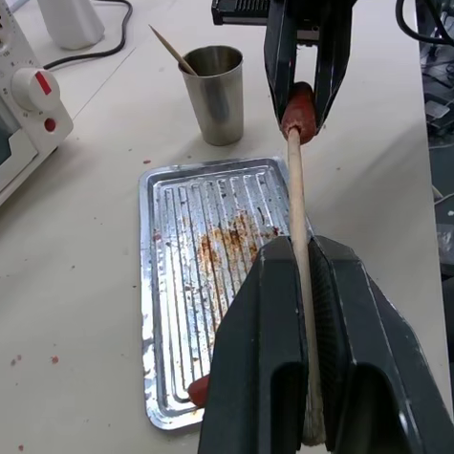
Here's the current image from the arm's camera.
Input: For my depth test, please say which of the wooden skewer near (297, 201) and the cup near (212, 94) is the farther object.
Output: The cup.
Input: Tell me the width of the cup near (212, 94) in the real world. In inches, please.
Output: Roughly 2.0 in.
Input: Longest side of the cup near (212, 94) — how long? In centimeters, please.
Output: Roughly 9.6 cm.
